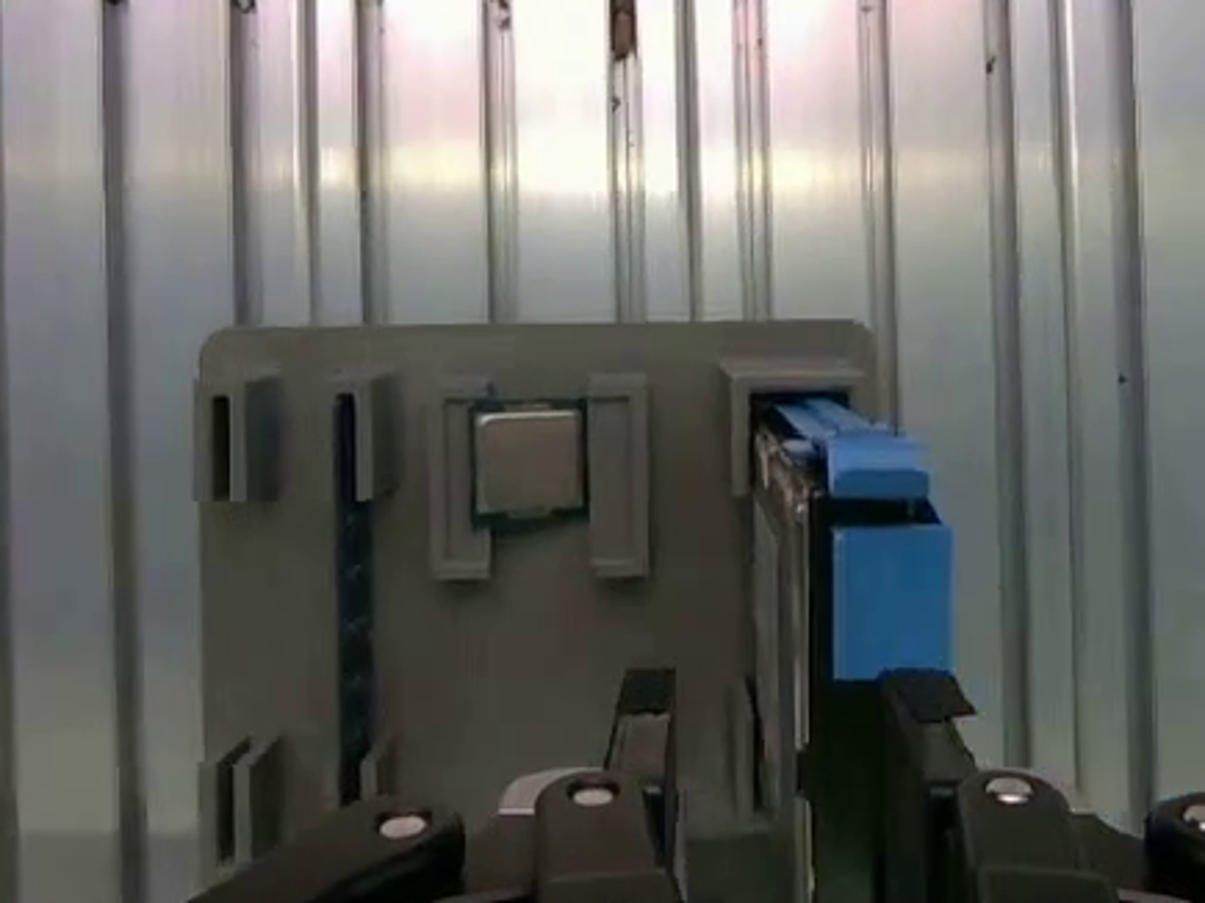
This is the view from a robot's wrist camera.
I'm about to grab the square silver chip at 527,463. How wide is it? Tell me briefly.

The square silver chip at 527,463: about 3.2 centimeters.

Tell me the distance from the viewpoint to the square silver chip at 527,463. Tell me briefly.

I'd say 32.9 centimeters.

